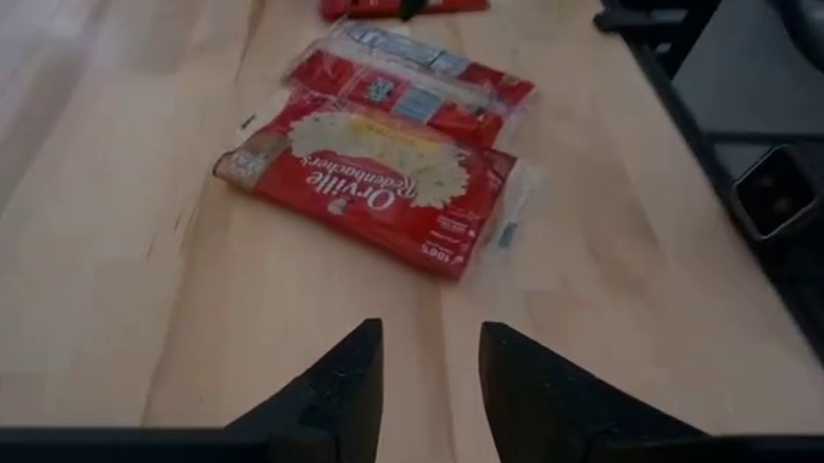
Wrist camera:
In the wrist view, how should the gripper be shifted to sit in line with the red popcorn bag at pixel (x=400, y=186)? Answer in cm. The offset is 0.8 cm to the left and 0.5 cm up.
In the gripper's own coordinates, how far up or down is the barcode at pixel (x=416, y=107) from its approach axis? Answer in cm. Moving 4.8 cm up aligns it.
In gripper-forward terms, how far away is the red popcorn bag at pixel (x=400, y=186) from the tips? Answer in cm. Approximately 17.3 cm.
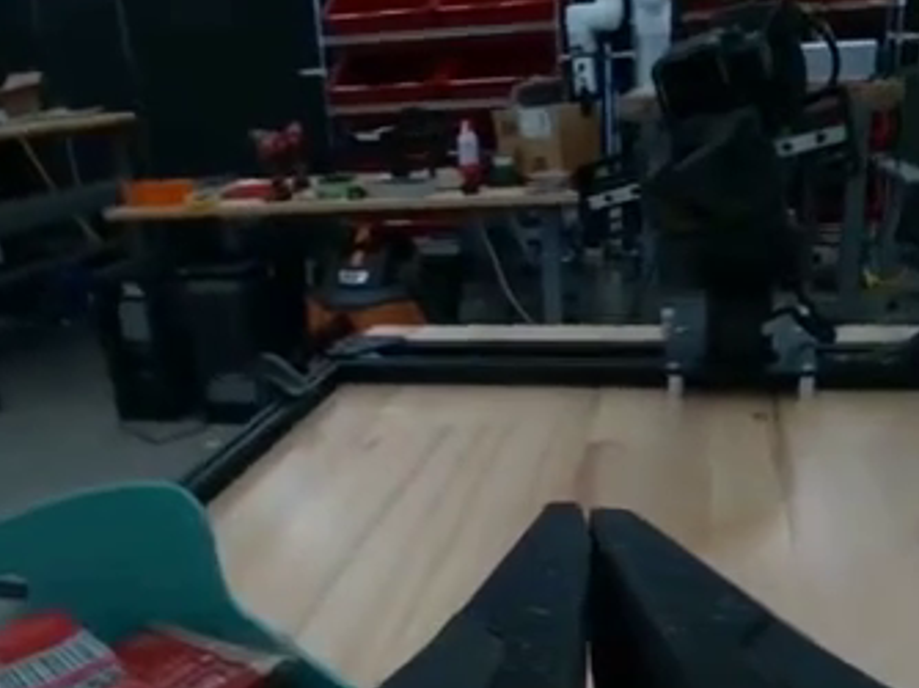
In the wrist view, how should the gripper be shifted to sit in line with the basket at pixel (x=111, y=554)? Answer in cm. The offset is 17.2 cm to the left and 12.3 cm down.
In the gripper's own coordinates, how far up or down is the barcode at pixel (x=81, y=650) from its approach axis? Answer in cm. Moving 11.6 cm down aligns it.
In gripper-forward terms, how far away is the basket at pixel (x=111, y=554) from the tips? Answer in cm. Approximately 21.3 cm.
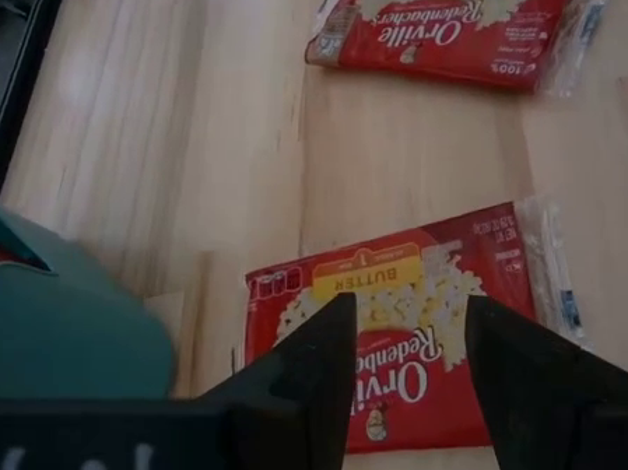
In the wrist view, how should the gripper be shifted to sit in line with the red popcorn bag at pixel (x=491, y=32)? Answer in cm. The offset is 5.2 cm to the right and 7.7 cm up.
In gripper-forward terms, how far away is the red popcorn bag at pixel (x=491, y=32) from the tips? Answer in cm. Approximately 17.2 cm.
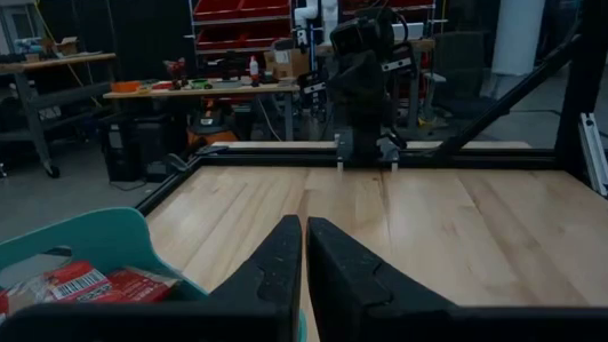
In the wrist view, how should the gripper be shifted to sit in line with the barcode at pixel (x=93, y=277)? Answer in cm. The offset is 15.0 cm to the left and 11.8 cm down.
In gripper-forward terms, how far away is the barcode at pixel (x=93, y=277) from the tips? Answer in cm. Approximately 14.1 cm.
